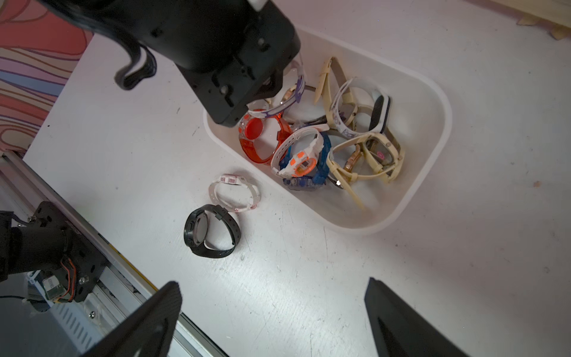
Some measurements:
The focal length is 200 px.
- How far to go forward till I'm level with the black watch at pixel column 197, row 221?
- Looking down the gripper's axis, the fingertips are behind the black watch at pixel column 197, row 221 by 14 cm.
- Is the black watch at pixel column 197, row 221 on the gripper's right or left side?
- In the photo, the black watch at pixel column 197, row 221 is found to the left of the gripper.
- Lateral offset, tool tip to the storage box at pixel column 421, row 112?
- In the left-right direction, the storage box at pixel column 421, row 112 is displaced from the claw by 15 cm right.
